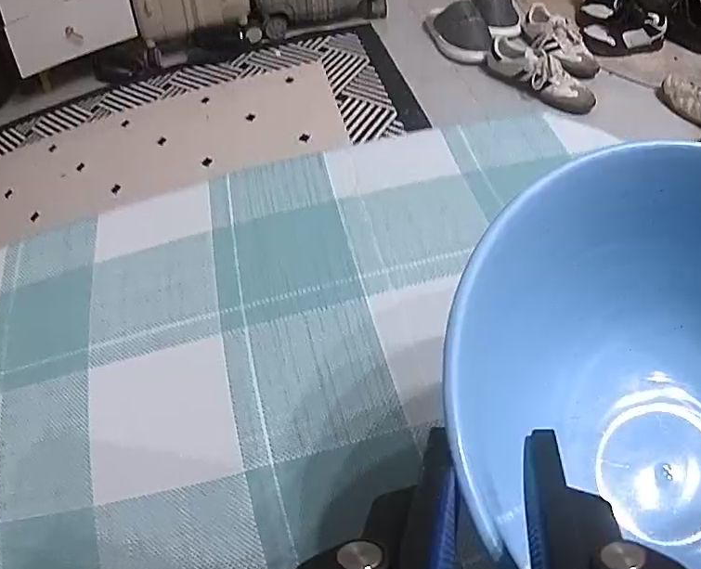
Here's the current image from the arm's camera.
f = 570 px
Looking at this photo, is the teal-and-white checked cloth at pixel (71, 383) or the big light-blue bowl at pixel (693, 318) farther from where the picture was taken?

the teal-and-white checked cloth

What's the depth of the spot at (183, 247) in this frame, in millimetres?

376 millimetres

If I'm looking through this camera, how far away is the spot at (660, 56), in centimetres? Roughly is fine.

153 centimetres

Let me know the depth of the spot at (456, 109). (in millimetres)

1395 millimetres

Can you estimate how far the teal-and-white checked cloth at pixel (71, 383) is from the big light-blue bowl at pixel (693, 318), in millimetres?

349 millimetres

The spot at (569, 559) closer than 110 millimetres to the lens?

yes

